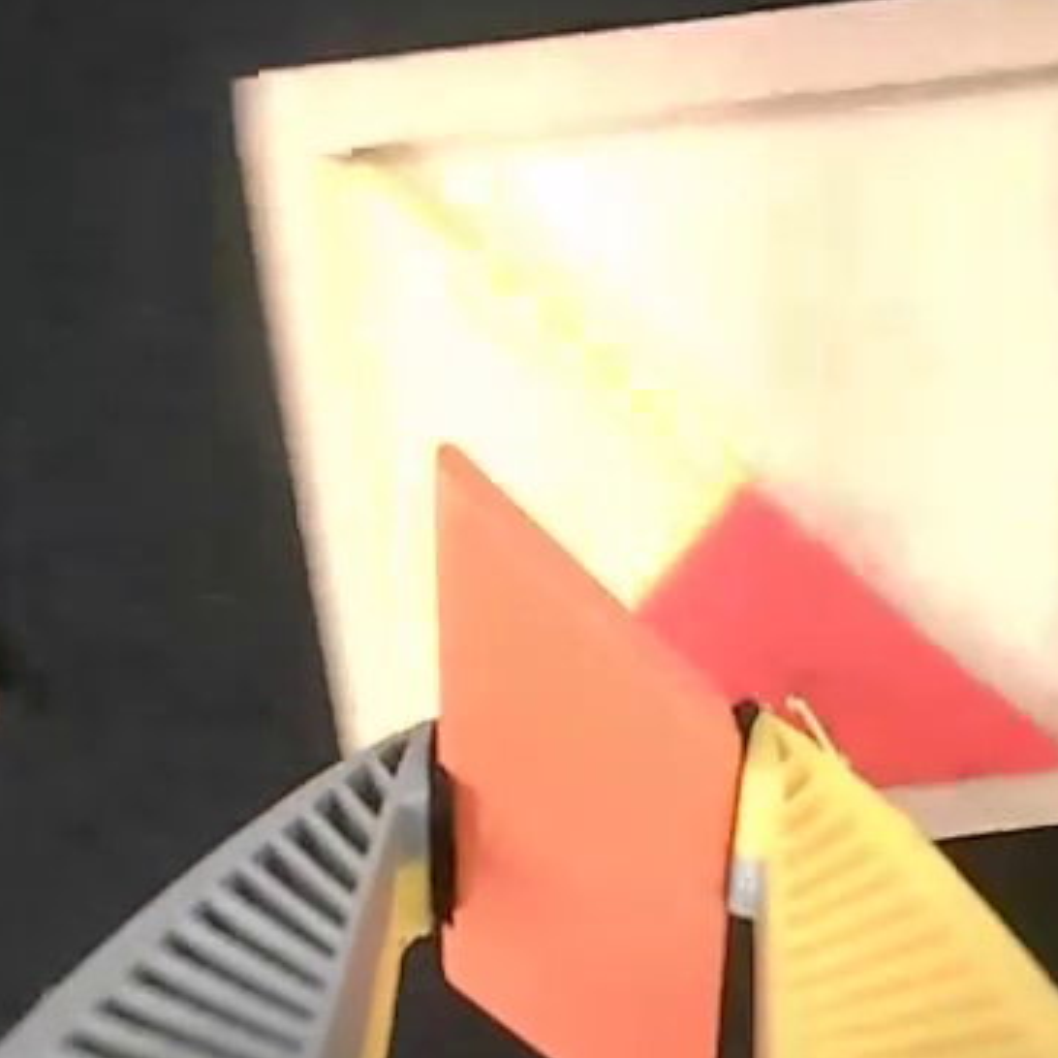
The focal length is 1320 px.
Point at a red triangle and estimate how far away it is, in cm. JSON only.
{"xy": [847, 649], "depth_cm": 19.3}
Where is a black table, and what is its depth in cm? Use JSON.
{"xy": [4, 50], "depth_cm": 16.9}
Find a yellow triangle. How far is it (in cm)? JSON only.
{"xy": [498, 373], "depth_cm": 18.0}
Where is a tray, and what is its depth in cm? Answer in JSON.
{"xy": [731, 56], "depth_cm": 16.8}
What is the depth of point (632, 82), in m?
0.169
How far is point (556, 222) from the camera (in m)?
0.175
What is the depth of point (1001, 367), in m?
0.183
